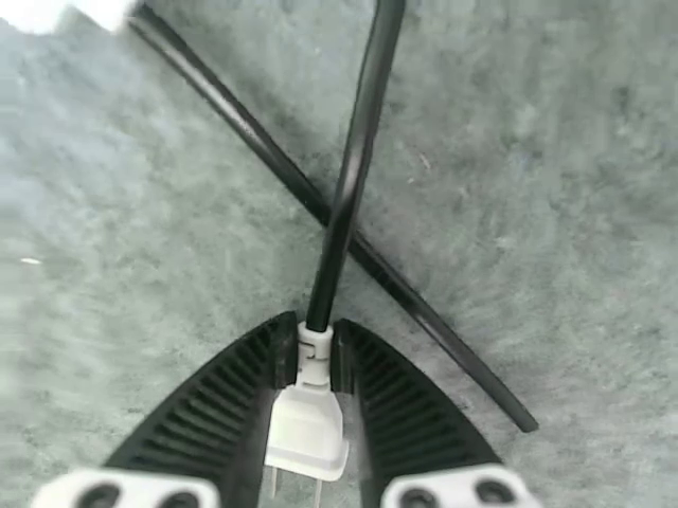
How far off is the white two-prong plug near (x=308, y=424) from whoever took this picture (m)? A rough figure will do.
about 0.13 meters
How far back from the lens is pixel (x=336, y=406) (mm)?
about 126 millimeters
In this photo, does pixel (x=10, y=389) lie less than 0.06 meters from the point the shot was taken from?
no
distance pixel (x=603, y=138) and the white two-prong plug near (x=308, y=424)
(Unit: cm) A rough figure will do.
about 10 centimeters
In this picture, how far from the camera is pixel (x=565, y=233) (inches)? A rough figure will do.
about 4 inches
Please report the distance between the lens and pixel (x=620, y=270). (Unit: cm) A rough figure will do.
about 12 centimeters
